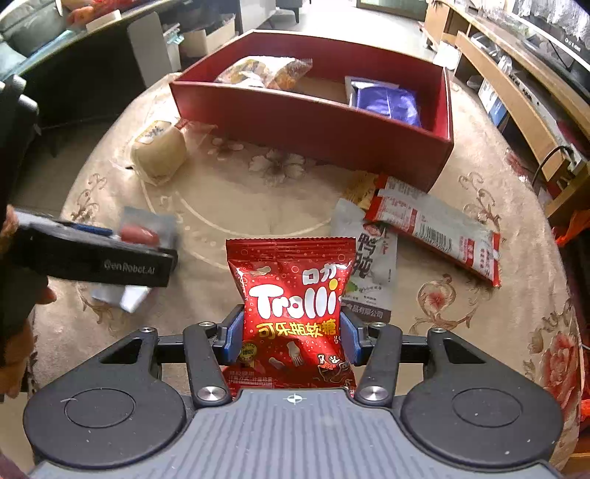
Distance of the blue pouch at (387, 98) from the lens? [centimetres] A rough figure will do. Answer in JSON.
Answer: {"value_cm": 24}
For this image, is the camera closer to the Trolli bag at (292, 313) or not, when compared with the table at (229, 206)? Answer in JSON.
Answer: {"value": true}
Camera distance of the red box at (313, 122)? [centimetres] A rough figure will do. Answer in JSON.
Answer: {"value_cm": 21}
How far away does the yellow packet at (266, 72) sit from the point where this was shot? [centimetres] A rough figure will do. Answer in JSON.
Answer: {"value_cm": 25}
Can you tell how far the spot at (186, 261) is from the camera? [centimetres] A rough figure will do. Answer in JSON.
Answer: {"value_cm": 21}
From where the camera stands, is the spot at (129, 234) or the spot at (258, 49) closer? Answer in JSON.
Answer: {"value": "spot at (129, 234)"}
